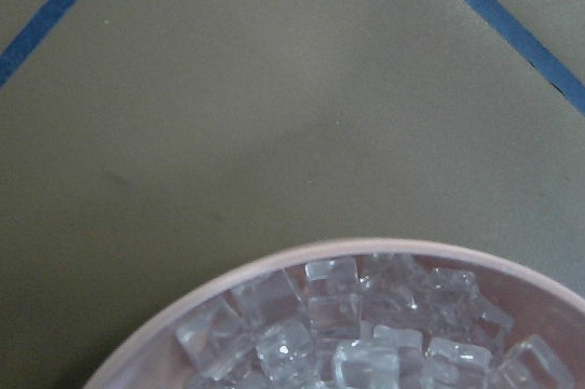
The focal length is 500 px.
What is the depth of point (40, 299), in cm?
23.2
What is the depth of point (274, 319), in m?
0.184
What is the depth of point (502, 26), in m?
0.231
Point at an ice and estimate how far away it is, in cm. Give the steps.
Pixel: (214, 336)
Opposite edges: (191, 359), (239, 317)
Apparent size = √((239 − 191)² + (359 − 317)²) = 64 px
Physical size ≈ 2.4 cm
Distance = focal length × physical size ÷ apparent size = 500 × 2.4 ÷ 64 = 18.8 cm
